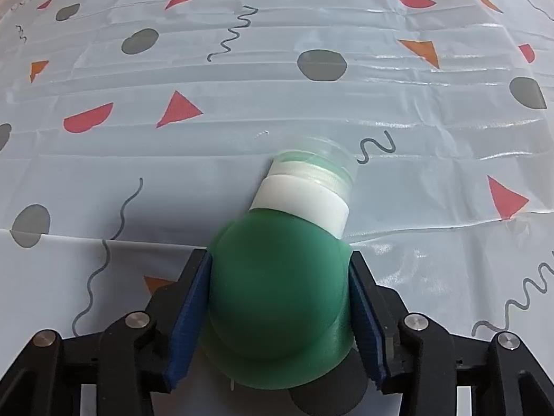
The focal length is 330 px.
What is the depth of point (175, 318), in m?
0.079
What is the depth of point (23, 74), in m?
0.219
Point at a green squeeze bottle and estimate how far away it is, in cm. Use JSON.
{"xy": [278, 323], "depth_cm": 9.1}
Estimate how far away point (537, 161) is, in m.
0.143
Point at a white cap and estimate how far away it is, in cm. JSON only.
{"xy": [308, 182], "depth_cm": 11.5}
